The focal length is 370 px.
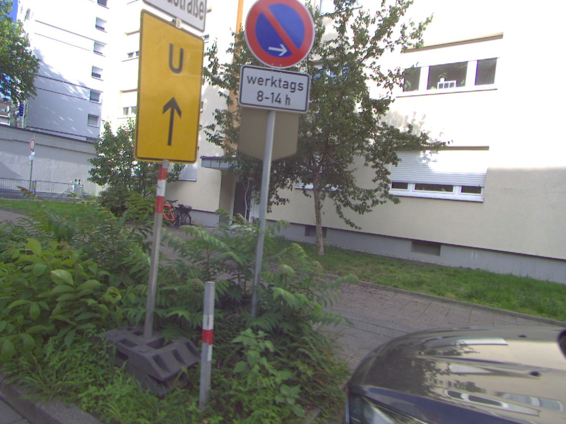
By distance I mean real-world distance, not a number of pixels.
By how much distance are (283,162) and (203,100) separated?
90 centimetres

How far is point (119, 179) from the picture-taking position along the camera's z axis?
1513 cm

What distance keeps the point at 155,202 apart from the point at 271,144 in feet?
43.0

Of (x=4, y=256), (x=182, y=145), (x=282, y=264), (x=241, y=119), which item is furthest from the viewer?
(x=282, y=264)

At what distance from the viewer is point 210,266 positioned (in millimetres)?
7501

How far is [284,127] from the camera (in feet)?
10.1

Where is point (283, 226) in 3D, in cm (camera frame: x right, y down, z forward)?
(1, 51, 1292)

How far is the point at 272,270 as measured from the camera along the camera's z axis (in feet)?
25.0

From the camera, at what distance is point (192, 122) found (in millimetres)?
2626

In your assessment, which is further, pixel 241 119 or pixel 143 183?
pixel 143 183

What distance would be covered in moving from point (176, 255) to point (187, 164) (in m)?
5.83

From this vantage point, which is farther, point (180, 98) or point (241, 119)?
point (241, 119)

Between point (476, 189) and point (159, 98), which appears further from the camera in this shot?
point (476, 189)

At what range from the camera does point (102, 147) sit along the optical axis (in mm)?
14758

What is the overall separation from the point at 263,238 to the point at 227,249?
2.81 m

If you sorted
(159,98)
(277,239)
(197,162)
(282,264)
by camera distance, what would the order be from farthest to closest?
1. (277,239)
2. (282,264)
3. (197,162)
4. (159,98)

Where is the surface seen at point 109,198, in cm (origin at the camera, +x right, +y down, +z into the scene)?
(-651, -48, 1352)

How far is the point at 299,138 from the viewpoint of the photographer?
3.13 meters

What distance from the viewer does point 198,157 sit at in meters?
2.95

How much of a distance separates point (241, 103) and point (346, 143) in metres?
5.48

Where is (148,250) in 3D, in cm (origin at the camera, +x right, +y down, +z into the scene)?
(-320, 88, 859)

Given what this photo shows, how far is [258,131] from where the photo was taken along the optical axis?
307 centimetres

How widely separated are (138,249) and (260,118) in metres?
6.57
